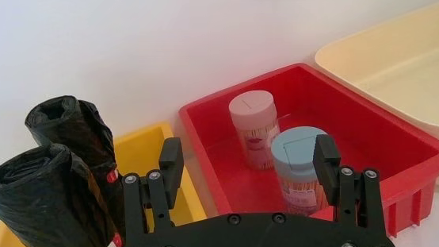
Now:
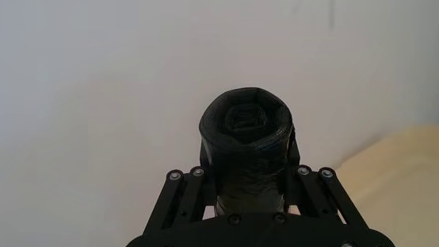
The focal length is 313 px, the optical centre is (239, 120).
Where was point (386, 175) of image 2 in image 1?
out of view
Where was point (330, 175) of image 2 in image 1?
on the gripper
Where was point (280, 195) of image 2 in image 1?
moved
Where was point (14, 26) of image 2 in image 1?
out of view
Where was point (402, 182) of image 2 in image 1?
out of view
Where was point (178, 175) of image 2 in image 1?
on the gripper
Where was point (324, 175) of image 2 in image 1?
on the gripper
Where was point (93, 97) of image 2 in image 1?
out of view
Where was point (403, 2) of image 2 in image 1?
out of view
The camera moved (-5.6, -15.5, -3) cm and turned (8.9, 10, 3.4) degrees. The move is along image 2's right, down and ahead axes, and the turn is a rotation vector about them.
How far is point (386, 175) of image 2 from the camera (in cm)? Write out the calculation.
Match in image 1: out of view, so can't triangulate
Depth by eye ≈ 61.7 cm
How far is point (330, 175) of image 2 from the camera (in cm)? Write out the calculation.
Match in image 1: it moves with the camera, so can't triangulate
Depth by eye ≈ 15.5 cm
